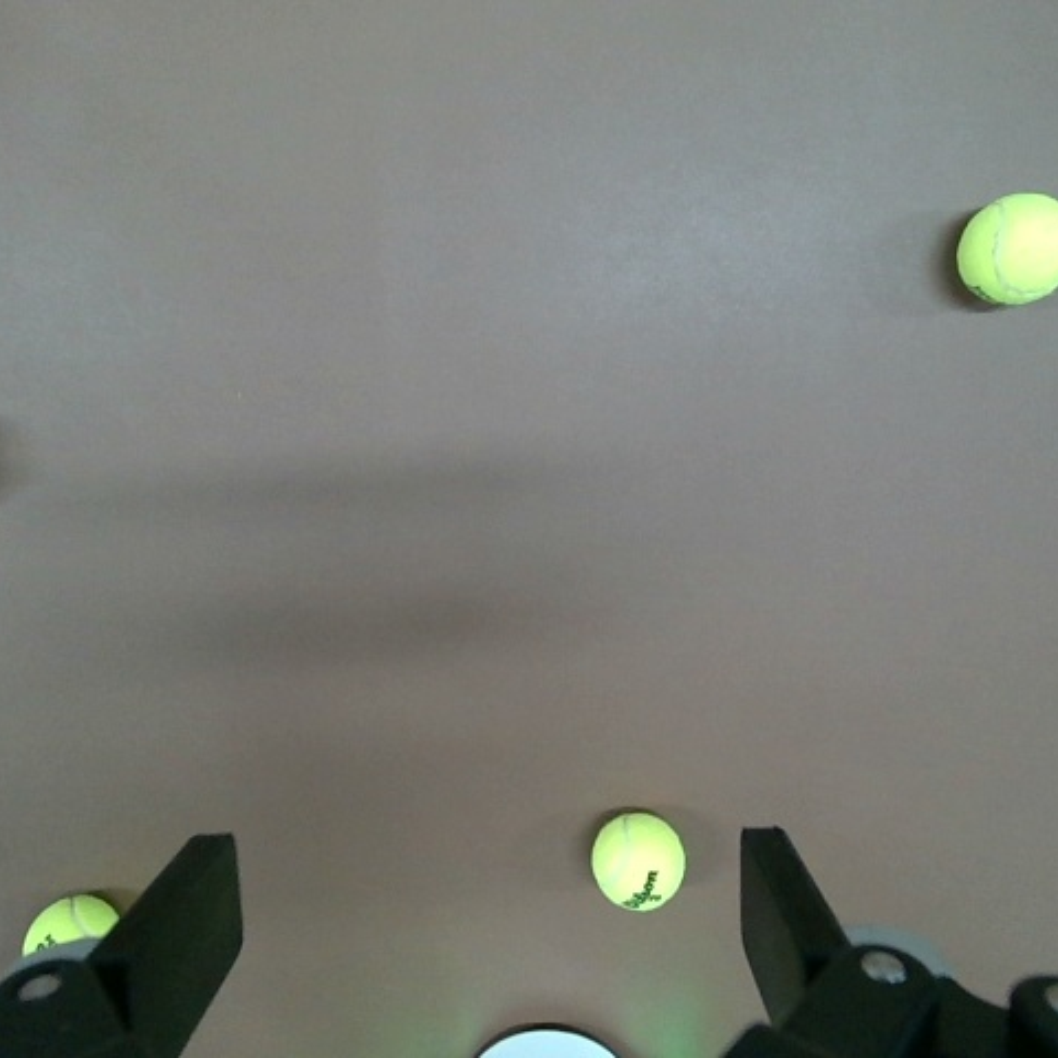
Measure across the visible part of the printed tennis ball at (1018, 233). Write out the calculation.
Actual size ≈ 6.3 cm
Edge pixels: (1018, 195), (1018, 303)
Size in the image = 303 - 195 = 108 px
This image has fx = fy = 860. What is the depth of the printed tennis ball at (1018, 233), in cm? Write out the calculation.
Distance from the camera = focal length × actual size / size in the image = 860 × 6.3 / 108 = 50.2 cm
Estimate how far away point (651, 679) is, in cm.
63.2
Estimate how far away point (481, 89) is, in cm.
54.6
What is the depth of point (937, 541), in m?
0.602
